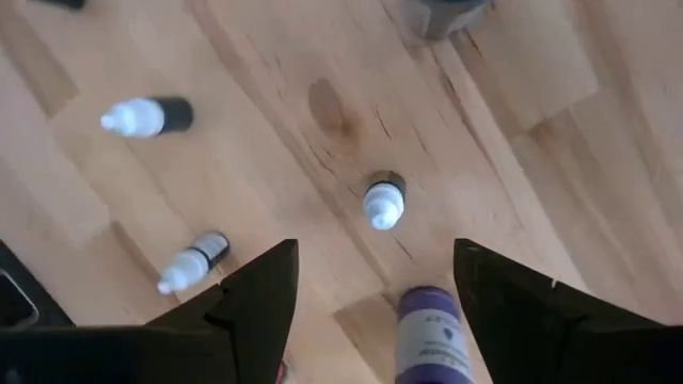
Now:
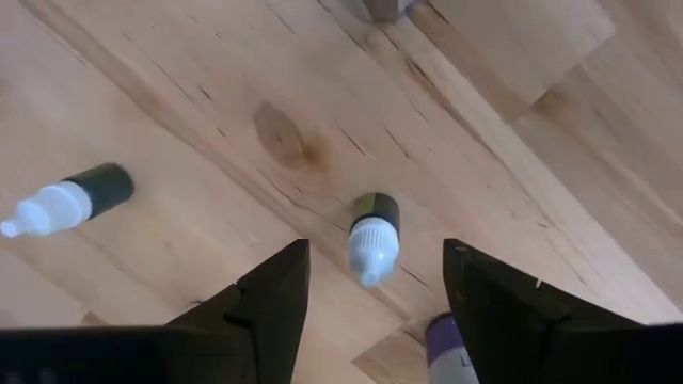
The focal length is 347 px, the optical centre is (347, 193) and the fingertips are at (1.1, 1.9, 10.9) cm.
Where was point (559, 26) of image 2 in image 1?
[559, 76]
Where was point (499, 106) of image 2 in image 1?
[503, 125]
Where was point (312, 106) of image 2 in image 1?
[359, 91]
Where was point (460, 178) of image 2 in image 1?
[460, 175]
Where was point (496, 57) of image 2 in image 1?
[509, 87]
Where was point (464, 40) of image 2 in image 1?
[488, 68]
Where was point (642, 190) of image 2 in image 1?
[596, 217]
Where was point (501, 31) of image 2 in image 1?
[516, 68]
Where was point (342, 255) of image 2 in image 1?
[349, 216]
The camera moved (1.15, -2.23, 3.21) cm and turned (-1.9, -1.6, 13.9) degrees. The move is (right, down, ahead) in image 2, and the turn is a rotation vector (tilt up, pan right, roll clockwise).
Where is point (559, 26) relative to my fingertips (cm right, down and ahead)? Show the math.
Same point in image 1: (559, 76)
Lens distortion: small
With the camera's turn undone = (559, 76) rotated by (1.9, 1.6, -13.9) degrees = (539, 11)
Parallax in x = 539 - 559 = -20 px
Pixels from centre = 539 - 347 = 192 px
Depth = (focal length * move right - pixels from centre * move ahead) / parallax = (347 * 1.15 - 192 * 3.21) / (-20) = (399.05 - 616.32) / (-20) = -217.27 / (-20) = 10.9 cm
Right of the camera = (x - centre x) * depth / focal length = (559 - 347) * 10.9 / 347 = 6.7 cm
Down from the camera = (y - centre y) * depth / focal length = (26 - 193) * 10.9 / 347 = -5.2 cm
From the fingertips = (right, down, depth) - fingertips = (6.7, -5.2, 10.9) - (1.1, 1.9, 10.9) = (5.6, -7.1, 0.0) cm
Between the fingers? no
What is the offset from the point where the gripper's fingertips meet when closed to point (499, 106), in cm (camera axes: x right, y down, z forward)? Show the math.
Same point in image 1: (503, 125)
Lens distortion: small
With the camera's turn undone = (503, 125) rotated by (1.9, 1.6, -13.9) degrees = (493, 75)
Parallax in y = 75 - 106 = -31 px
Pixels from centre = 75 - 193 = -118 px
Depth = (focal length * move down - pixels from centre * move ahead) / parallax = (347 * (-2.23) - (-118) * 3.21) / (-31) = (-773.81 - (-378.78)) / (-31) = -395.03 / (-31) = 12.7 cm
Right of the camera = (x - centre x) * depth / focal length = (499 - 347) * 12.7 / 347 = 5.6 cm
Down from the camera = (y - centre y) * depth / focal length = (106 - 193) * 12.7 / 347 = -3.2 cm
From the fingertips = (right, down, depth) - fingertips = (5.6, -3.2, 12.7) - (1.1, 1.9, 10.9) = (4.5, -5.1, 1.8) cm
Between the fingers? no
